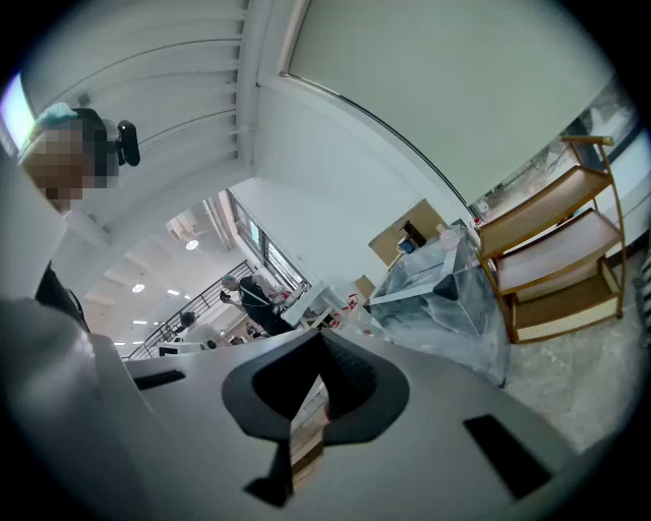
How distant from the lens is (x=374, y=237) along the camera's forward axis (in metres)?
1.213

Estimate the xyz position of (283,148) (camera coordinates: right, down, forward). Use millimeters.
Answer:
(-401, -1057, 1278)

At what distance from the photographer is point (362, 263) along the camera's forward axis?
150.7 centimetres

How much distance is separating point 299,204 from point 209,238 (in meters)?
5.314

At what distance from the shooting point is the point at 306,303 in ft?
5.290

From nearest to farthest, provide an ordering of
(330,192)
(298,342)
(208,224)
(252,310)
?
(298,342) < (330,192) < (252,310) < (208,224)

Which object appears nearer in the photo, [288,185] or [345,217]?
[345,217]

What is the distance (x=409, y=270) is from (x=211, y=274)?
246.21 inches

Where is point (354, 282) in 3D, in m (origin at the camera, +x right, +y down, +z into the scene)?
(0.347, 0.297, 1.753)

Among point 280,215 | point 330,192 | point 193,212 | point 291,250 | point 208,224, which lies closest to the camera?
point 330,192

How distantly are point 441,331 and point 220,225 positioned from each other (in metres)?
6.068

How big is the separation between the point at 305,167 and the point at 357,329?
1555mm

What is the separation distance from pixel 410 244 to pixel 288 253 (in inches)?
89.17

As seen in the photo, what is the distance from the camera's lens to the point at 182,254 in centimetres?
442.0

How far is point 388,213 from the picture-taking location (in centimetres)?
100.2

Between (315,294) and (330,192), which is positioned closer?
(330,192)

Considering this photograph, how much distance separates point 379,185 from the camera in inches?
36.28

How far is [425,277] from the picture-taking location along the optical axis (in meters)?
0.791

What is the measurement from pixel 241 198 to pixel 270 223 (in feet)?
3.633

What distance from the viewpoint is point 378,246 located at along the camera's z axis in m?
1.215

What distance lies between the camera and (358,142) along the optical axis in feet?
2.726

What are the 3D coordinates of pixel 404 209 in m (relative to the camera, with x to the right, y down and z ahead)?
(0.514, -0.309, 0.902)

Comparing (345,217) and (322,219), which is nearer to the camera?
(345,217)
